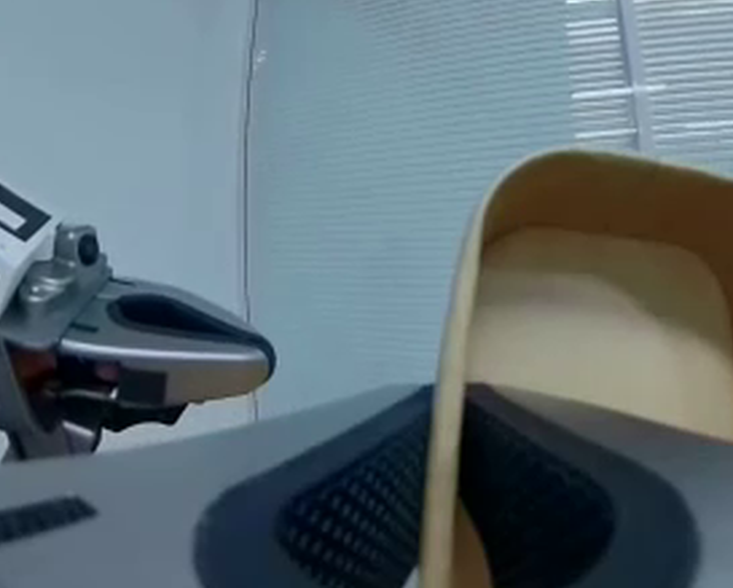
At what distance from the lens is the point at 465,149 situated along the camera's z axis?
33.49 inches

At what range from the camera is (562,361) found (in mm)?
138

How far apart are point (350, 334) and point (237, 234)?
1.420ft

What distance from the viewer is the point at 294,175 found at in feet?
3.530

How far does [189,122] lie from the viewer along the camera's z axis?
47.85 inches

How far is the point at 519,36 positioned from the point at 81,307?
3.069 ft

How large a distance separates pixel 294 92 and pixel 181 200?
49.4 centimetres

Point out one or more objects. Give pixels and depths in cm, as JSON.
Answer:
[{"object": "container", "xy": [643, 310], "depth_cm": 13.5}]

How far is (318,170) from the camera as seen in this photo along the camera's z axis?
3.407 feet

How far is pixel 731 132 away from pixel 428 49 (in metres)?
0.730

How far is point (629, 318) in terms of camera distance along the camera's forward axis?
5.34 inches

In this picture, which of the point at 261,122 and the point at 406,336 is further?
the point at 261,122

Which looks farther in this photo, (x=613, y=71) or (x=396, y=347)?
(x=396, y=347)

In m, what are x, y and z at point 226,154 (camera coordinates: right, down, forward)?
(-0.427, -0.395, 1.154)

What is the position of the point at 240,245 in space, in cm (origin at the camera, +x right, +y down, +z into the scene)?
(-36.2, -12.8, 116.4)

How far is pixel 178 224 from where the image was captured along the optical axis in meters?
1.228

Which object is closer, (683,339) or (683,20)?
(683,339)

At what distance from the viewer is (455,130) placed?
2.803 ft
